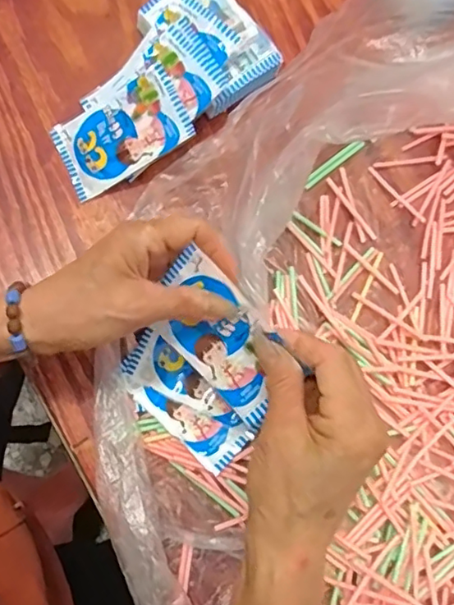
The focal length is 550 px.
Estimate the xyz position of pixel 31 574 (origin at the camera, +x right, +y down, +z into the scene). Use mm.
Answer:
(-141, 197, 378)

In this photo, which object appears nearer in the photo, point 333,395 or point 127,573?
point 333,395

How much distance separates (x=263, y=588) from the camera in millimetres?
283

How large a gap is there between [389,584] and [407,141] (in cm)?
33.8

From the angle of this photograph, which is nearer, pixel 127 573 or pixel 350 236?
pixel 127 573

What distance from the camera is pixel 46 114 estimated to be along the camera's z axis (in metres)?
0.447

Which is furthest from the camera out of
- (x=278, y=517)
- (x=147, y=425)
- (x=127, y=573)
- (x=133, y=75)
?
(x=133, y=75)

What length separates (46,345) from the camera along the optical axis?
313 millimetres

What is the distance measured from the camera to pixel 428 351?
43.6 cm

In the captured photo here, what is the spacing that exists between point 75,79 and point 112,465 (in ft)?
1.034

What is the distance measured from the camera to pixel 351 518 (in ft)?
1.301

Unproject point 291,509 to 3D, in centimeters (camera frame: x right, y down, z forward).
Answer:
(3.2, 10.6, 28.5)

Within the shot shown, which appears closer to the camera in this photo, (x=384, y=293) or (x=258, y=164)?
(x=258, y=164)

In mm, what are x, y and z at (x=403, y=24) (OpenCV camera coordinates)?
(114, -184, 396)

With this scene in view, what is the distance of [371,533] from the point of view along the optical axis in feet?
1.288

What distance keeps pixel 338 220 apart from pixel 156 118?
16.3 centimetres

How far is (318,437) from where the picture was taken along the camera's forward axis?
0.289 meters

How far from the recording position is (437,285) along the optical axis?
454mm

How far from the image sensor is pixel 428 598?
394 mm

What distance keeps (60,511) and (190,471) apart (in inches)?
13.65

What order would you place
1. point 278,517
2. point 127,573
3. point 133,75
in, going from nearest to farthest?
point 278,517 → point 127,573 → point 133,75

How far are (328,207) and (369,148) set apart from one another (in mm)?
62

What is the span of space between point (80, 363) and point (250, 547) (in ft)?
0.602
